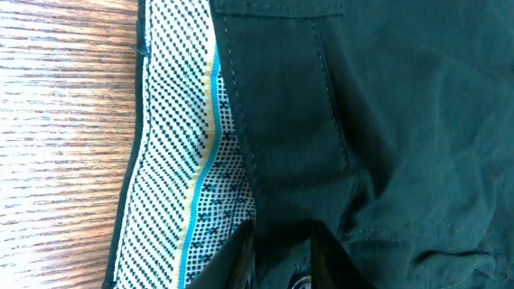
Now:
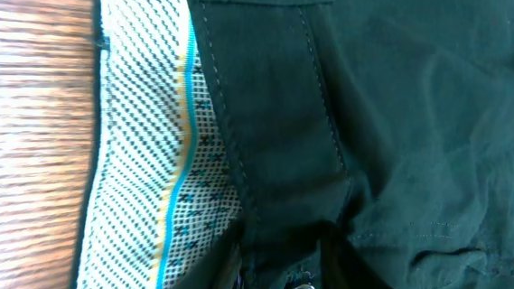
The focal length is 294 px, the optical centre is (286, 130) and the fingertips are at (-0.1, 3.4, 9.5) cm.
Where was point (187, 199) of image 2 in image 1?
[210, 188]
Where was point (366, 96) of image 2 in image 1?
[373, 100]
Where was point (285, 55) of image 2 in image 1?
[296, 62]
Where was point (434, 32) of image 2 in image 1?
[440, 41]
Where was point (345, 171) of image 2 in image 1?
[349, 169]
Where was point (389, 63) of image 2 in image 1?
[396, 71]
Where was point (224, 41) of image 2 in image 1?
[241, 48]
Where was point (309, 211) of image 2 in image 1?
[314, 205]
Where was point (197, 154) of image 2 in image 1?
[220, 148]
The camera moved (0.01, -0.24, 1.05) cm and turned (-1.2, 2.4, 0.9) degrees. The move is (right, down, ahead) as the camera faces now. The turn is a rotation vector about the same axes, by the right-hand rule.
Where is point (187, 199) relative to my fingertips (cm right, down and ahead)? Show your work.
Same point in image 1: (210, 188)
Lens distortion: small
With the camera's turn undone = (210, 188) rotated by (1.2, -2.4, -0.9) degrees = (198, 184)
Shift in y = 184 - 199 = -15 px
Pixels from centre = 184 - 130 = 54 px
Depth = (focal length * move down - pixels from centre * move ahead) / shift = (294 * (-0.24) - 54 * 1.05) / (-15) = (-70.56 - 56.7) / (-15) = -127.26 / (-15) = 8.5 cm
Right of the camera = (x - centre x) * depth / focal length = (187 - 286) * 8.5 / 294 = -2.9 cm
Down from the camera = (y - centre y) * depth / focal length = (199 - 130) * 8.5 / 294 = 2.0 cm
Offset = (right, down, depth) - fingertips = (-2.9, 2.0, 8.5) - (-0.1, 3.4, 9.5) = (-2.8, -1.4, -1.0) cm
Would closing now pinch that exact spot? maybe
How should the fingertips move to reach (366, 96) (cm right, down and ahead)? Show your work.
Same point in image 1: (373, 100)
Lens distortion: small
With the camera's turn undone = (373, 100) rotated by (1.2, -2.4, -0.9) degrees = (359, 93)
Shift in x = 359 - 366 = -7 px, too small to triangulate
Depth ~ 11.3 cm
Right of the camera = (x - centre x) * depth / focal length = (366 - 286) * 11.3 / 294 = 3.1 cm
Down from the camera = (y - centre y) * depth / focal length = (96 - 130) * 11.3 / 294 = -1.3 cm
Offset = (right, down, depth) - fingertips = (3.1, -1.3, 11.3) - (-0.1, 3.4, 9.5) = (3.2, -4.7, 1.8) cm
Would closing now pinch that exact spot? no
